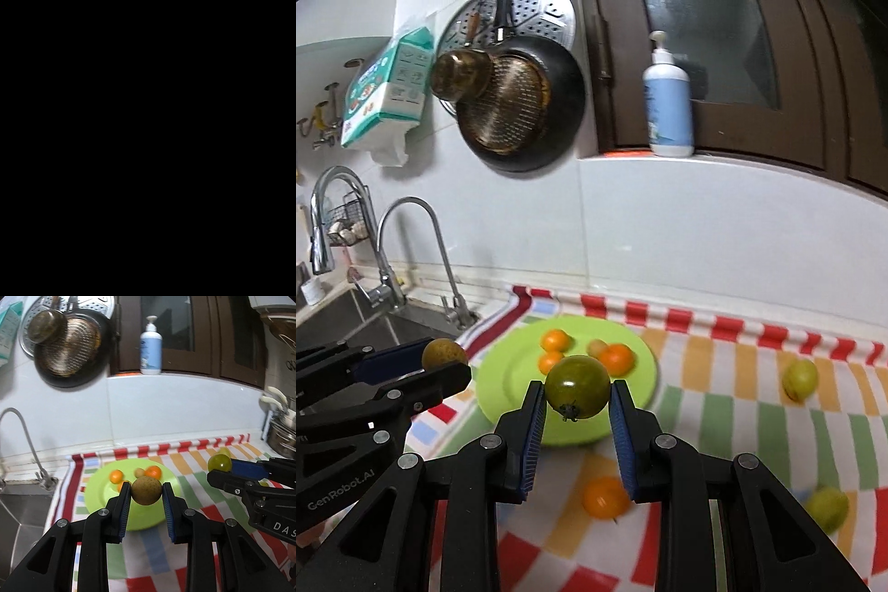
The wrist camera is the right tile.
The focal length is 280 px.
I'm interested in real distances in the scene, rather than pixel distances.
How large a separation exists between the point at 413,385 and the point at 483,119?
385 mm

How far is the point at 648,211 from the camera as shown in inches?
14.54

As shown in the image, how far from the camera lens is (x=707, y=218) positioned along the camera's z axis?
342 mm

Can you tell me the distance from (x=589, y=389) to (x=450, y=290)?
586 mm

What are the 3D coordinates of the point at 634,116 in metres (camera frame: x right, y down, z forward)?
(0.068, -0.278, 0.366)

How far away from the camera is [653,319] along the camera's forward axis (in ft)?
1.377

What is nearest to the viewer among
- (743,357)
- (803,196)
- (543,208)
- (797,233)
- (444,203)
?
(803,196)

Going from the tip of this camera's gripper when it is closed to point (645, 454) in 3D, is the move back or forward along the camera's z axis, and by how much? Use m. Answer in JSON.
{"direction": "back", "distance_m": 0.055}

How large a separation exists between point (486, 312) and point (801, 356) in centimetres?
55.0

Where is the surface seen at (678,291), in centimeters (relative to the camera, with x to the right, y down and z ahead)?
(13.0, -0.7, 40.8)

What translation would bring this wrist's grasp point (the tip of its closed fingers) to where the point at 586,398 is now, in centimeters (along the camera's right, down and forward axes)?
(0.3, -0.3, -1.9)

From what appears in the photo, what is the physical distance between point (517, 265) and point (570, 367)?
422mm

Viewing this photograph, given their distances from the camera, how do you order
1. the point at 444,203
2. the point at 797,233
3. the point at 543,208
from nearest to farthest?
the point at 797,233
the point at 543,208
the point at 444,203

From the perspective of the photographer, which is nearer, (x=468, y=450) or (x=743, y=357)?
(x=468, y=450)

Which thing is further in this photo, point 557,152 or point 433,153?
point 433,153

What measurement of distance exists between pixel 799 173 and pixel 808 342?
242mm

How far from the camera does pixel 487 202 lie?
460mm

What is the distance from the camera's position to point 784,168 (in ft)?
0.985

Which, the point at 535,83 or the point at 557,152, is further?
the point at 557,152

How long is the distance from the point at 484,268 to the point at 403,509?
542 millimetres

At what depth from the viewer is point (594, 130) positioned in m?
0.388

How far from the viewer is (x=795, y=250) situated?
12.03 inches

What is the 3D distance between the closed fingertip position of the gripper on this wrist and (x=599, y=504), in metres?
0.126

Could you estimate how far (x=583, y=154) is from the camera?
0.373 metres

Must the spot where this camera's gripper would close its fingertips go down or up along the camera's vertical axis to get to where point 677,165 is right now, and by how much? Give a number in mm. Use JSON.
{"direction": "up", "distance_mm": 213}

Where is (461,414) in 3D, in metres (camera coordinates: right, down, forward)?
(-0.155, 0.139, 0.285)

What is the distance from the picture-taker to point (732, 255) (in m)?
0.351
